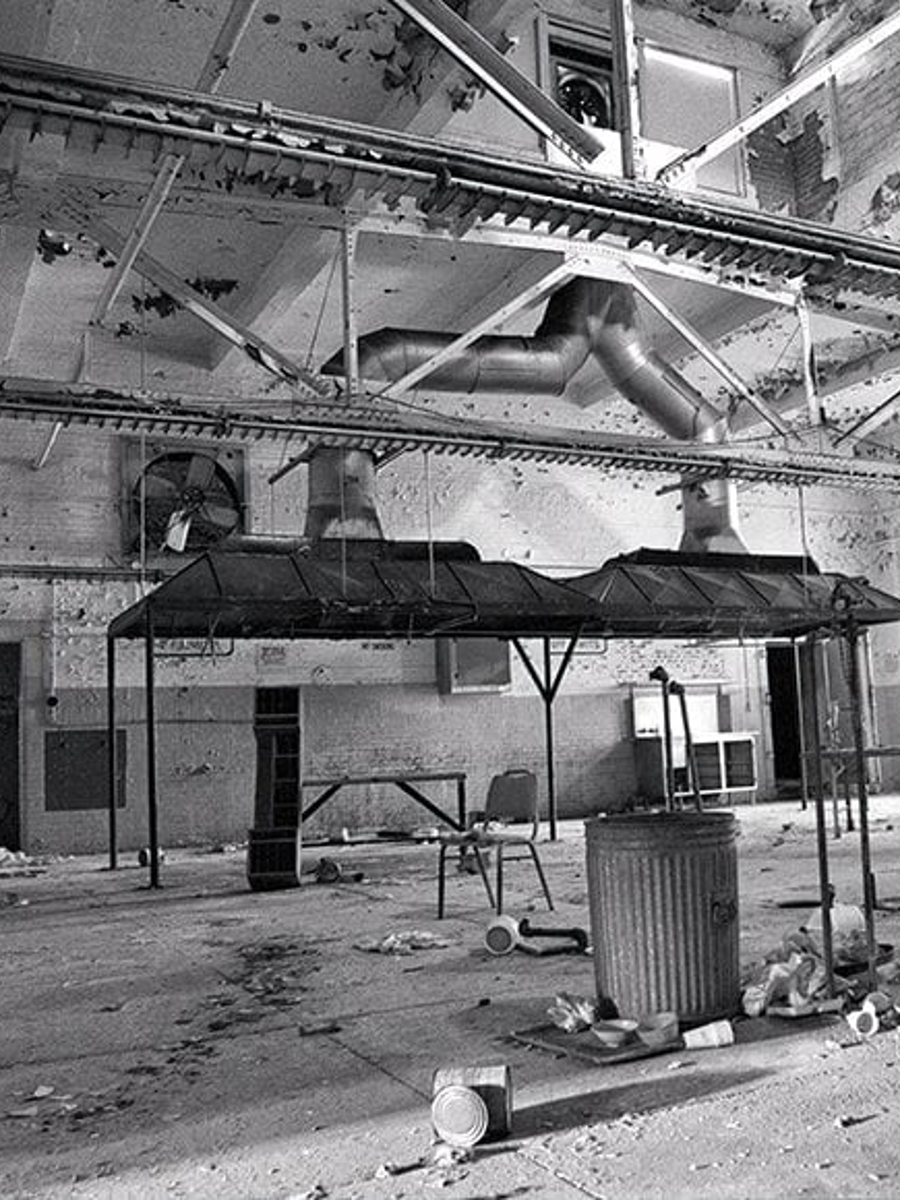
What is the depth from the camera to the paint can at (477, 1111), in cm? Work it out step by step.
Opposite edges: (430, 1105), (513, 1105)
True span across the line of sight ≈ 21.1 cm
Span in pixels = 513 - 430 = 83 px
Focal length ≈ 1100 px
Distance = focal length · true span / span in pixels = 1100 · 21.1 / 83 = 279.6 cm
